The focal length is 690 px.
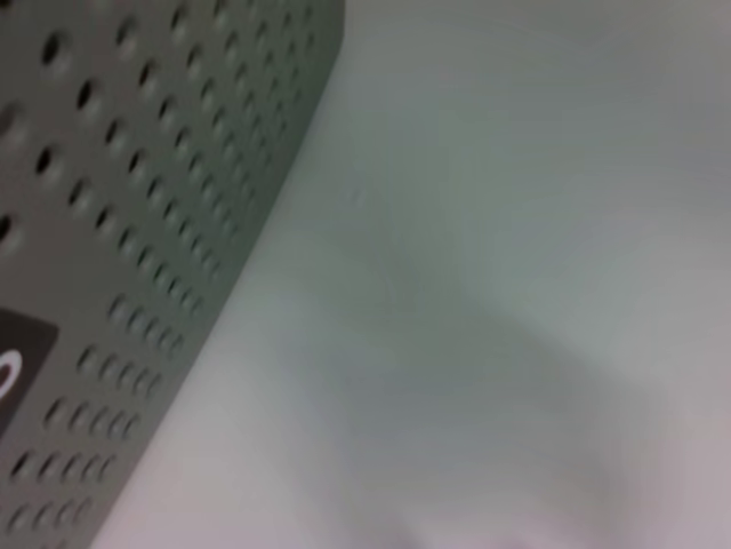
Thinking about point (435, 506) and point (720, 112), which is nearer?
point (435, 506)

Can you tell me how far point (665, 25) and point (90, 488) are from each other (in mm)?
222

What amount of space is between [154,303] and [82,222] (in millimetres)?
42

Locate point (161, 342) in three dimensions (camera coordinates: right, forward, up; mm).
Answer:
(-44, 156, -14)

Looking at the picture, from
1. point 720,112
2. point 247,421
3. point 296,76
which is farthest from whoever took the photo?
point 720,112

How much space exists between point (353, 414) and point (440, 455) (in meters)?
0.027

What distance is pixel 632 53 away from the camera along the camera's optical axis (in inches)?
9.10

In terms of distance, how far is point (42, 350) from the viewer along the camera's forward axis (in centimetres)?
10.7

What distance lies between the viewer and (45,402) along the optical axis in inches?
4.54

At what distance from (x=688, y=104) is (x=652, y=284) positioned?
0.062m

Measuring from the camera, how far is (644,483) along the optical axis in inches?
7.73

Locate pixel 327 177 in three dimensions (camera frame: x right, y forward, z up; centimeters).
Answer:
(-1.0, 21.8, 3.2)

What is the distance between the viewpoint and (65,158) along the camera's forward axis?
3.61 inches

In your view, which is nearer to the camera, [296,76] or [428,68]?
[296,76]

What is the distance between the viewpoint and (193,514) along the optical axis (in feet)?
0.631

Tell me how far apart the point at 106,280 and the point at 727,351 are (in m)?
0.175

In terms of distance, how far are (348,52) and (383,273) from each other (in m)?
0.076

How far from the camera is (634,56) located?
9.09 inches

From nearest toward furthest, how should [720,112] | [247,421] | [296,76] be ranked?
[296,76] < [247,421] < [720,112]

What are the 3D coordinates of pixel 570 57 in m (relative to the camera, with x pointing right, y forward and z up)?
(0.070, 0.230, 0.073)

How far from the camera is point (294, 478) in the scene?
195 mm

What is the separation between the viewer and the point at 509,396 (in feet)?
0.663

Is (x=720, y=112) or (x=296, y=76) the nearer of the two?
(x=296, y=76)
